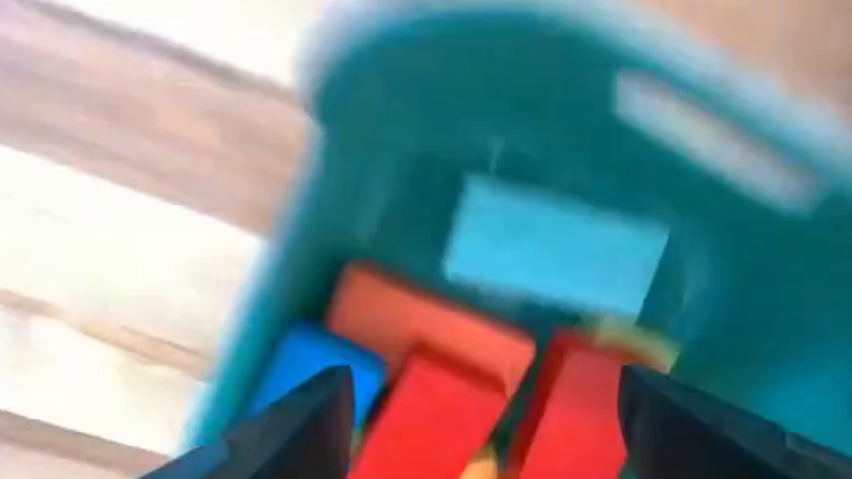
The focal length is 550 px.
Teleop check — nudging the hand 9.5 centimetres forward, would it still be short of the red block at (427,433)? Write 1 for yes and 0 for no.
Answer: 0
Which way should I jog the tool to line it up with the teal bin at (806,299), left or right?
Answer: right
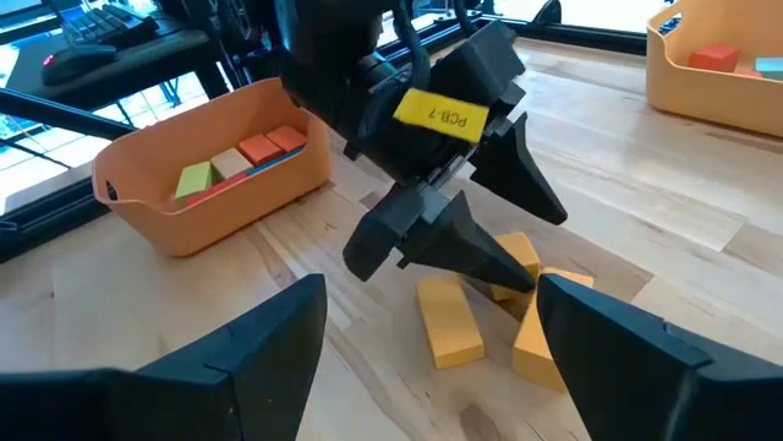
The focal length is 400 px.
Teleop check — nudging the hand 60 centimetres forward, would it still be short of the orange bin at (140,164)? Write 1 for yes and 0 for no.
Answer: 0
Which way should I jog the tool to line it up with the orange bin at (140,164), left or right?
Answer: left
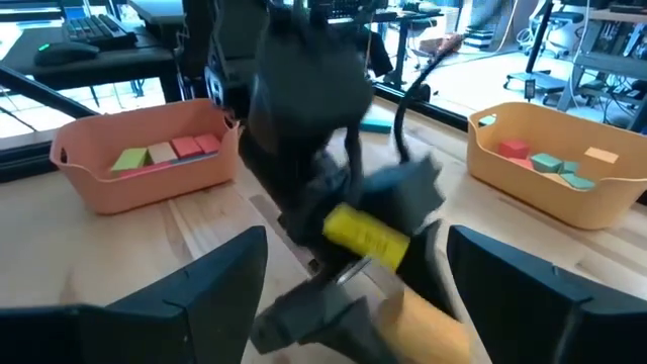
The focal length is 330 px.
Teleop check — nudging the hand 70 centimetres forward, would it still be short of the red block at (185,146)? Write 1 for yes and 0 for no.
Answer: 0
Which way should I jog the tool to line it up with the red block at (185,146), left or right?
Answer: left
